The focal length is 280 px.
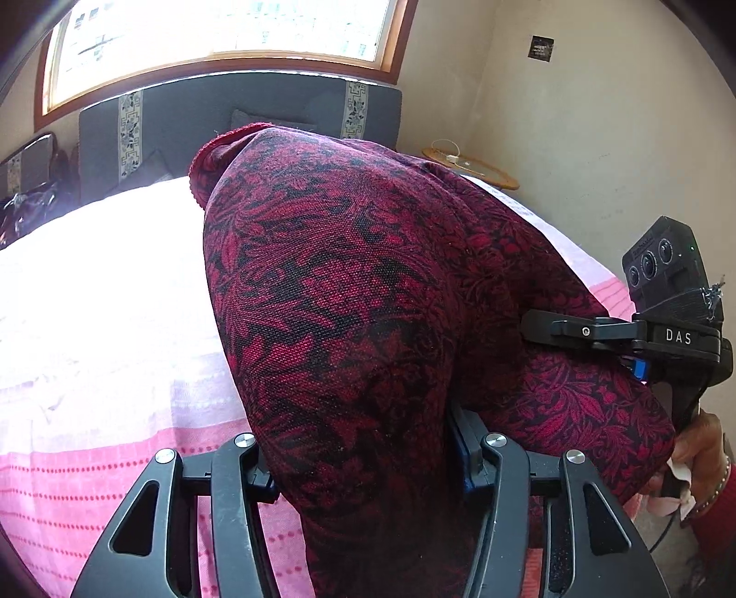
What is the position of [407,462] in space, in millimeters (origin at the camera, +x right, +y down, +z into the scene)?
(10, 41, 68)

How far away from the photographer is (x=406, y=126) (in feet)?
4.627

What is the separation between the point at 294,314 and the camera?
66 millimetres

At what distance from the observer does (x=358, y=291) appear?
2.67 inches

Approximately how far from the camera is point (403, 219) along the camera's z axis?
0.079 metres

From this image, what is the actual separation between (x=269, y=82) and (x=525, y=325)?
1.262m

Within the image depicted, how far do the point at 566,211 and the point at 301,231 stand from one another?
1.695m

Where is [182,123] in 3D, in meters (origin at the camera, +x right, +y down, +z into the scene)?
(-0.735, -0.739, 0.747)

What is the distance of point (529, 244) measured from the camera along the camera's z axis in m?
0.134

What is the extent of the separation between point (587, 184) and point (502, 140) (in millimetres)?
639

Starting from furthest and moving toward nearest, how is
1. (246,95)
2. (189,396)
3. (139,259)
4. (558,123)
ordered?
(558,123), (246,95), (139,259), (189,396)

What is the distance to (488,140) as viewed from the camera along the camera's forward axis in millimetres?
1516

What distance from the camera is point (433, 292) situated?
7.7cm

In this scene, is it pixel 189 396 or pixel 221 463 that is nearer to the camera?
pixel 221 463

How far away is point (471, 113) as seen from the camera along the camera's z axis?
1.511 m

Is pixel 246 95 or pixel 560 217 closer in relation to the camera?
pixel 246 95

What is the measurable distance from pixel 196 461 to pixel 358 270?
7.5 centimetres
